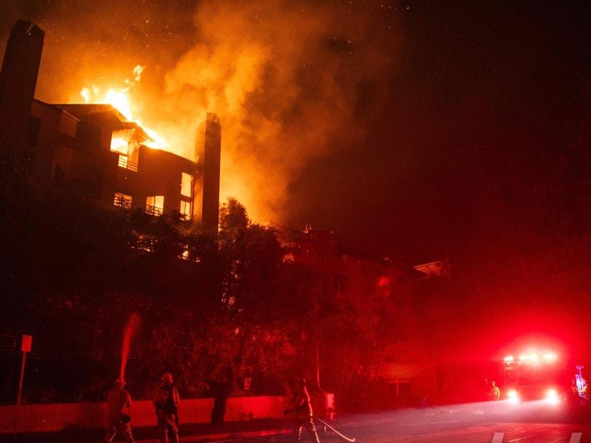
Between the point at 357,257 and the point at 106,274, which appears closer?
the point at 106,274

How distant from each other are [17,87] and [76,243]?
49.0 feet

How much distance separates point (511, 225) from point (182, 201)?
2694 cm

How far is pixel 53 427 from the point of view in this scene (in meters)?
15.9

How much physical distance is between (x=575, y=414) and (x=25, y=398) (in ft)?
75.1

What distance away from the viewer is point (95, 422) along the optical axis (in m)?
16.9

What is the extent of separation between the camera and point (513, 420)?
65.8 feet

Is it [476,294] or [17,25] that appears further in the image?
[17,25]

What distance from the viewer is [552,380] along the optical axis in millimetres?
36826

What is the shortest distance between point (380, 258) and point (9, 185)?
35.1 m

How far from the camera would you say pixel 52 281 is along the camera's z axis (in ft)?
59.4

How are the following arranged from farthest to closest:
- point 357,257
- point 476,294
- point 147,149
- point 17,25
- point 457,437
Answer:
point 357,257 > point 147,149 > point 17,25 > point 476,294 > point 457,437

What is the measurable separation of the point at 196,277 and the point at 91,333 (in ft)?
21.1

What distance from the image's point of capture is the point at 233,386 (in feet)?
73.9

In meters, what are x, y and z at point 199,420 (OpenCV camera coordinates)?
(-4.19, 8.71, 21.33)

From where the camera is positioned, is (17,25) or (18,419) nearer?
(18,419)

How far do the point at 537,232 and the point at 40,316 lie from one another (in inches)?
721

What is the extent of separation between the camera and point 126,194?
114ft

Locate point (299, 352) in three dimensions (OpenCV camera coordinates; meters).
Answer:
(0.22, 8.01, 29.91)

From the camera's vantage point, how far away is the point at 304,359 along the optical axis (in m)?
30.6

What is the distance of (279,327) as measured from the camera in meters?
23.7

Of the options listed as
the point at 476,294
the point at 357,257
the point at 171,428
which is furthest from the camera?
the point at 357,257

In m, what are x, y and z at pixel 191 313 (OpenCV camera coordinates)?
(-4.52, 4.04, 21.49)
